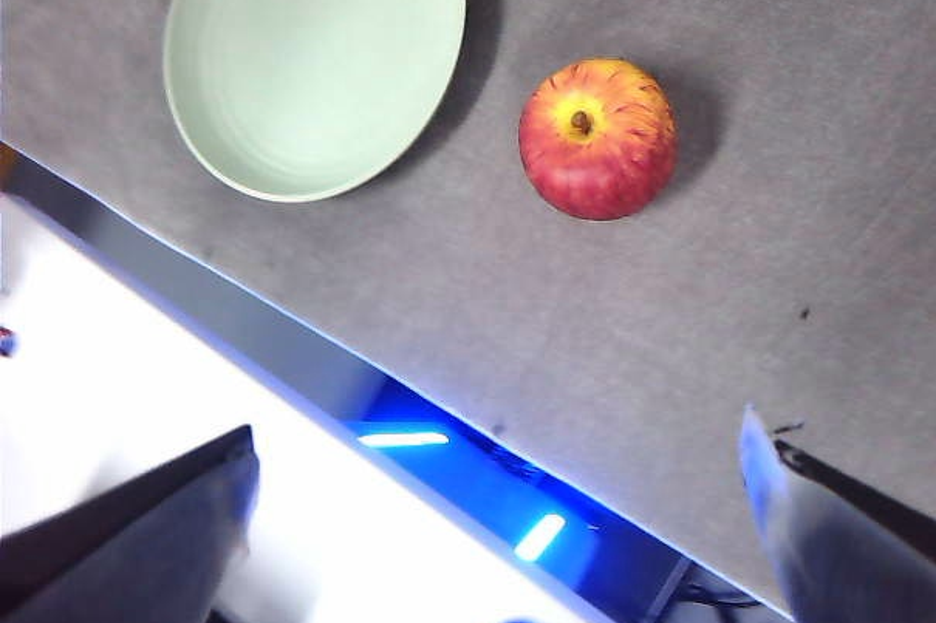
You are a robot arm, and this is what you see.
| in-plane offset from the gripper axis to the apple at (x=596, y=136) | 3.9 cm to the right, then 3.3 cm up |
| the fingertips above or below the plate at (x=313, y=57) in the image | below |
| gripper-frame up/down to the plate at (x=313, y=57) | 6.2 cm up |
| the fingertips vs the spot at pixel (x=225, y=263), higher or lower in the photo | lower |
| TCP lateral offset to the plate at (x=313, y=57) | 11.5 cm to the left |
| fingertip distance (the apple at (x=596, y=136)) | 20.2 cm |
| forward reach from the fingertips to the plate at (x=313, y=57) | 33.1 cm |
